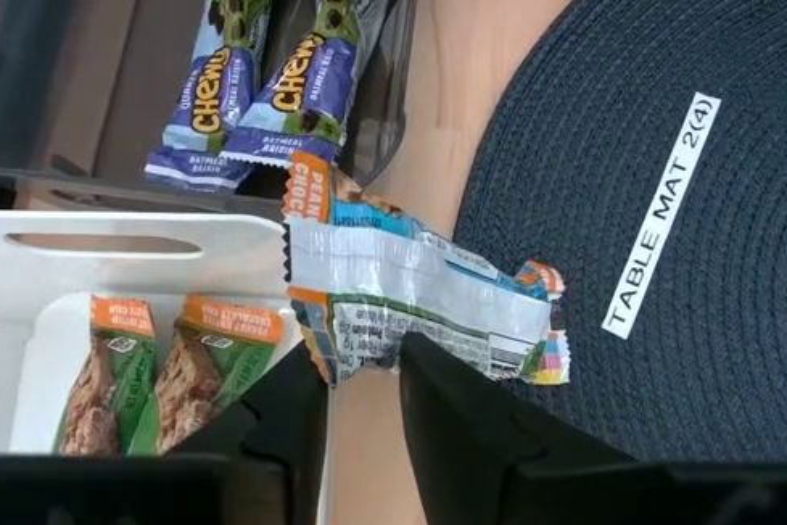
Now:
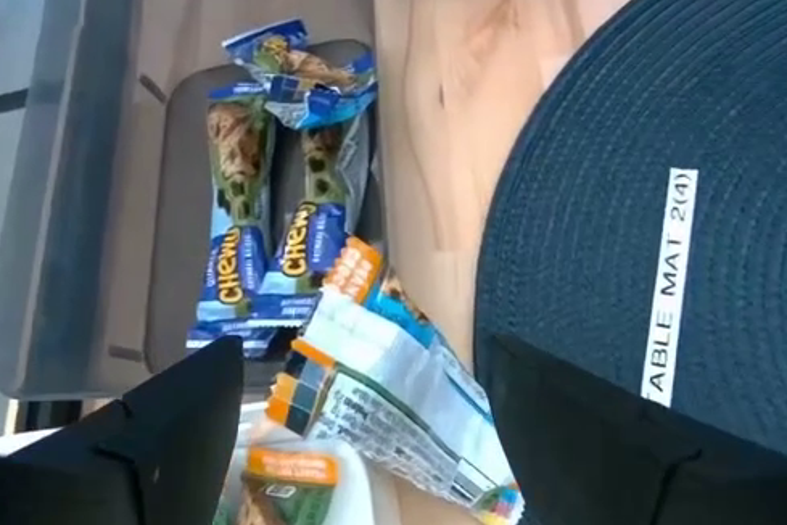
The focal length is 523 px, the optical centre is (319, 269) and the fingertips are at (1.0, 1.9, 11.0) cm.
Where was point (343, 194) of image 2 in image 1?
[356, 35]
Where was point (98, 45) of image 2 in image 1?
out of view
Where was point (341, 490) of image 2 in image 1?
[284, 349]
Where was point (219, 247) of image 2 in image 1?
[202, 68]
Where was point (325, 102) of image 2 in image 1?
out of view
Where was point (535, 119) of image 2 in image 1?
[571, 11]
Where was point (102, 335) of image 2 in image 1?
[46, 141]
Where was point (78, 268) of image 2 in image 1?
[28, 57]
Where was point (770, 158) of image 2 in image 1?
out of view
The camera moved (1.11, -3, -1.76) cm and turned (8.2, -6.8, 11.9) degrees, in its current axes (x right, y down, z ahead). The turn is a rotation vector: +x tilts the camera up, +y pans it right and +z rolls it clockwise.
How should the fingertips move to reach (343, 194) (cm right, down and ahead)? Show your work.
Match in image 1: (356, 35)
Lens distortion: small
Corrected for the turn = (356, 35) rotated by (-8.2, 6.8, -11.9) degrees = (375, 109)
Shift in y = 109 - 194 = -85 px
Pixels from centre = 109 - 269 = -160 px
Depth = (focal length * move down - pixels from centre * move ahead) / shift = (523 * (-3) - (-160) * (-1.76)) / (-85) = (-1569 - 281.6) / (-85) = -1850.6 / (-85) = 21.8 cm
Right of the camera = (x - centre x) * depth / focal length = (343 - 319) * 21.8 / 523 = 1.0 cm
Down from the camera = (y - centre y) * depth / focal length = (194 - 269) * 21.8 / 523 = -3.1 cm
Offset = (right, down, depth) - fingertips = (1.0, -3.1, 21.8) - (1.0, 1.9, 11.0) = (0.0, -5.0, 10.8) cm
Between the fingers? no
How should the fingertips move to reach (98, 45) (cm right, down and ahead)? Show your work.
Match in image 1: out of view, so can't triangulate
Estimated depth ~ 28.5 cm
Right of the camera = (x - centre x) * depth / focal length = (98 - 319) * 28.5 / 523 = -12.0 cm
Down from the camera = (y - centre y) * depth / focal length = (45 - 269) * 28.5 / 523 = -12.2 cm
Offset = (right, down, depth) - fingertips = (-12.0, -12.2, 28.5) - (1.0, 1.9, 11.0) = (-13.0, -14.1, 17.5) cm
Between the fingers? no
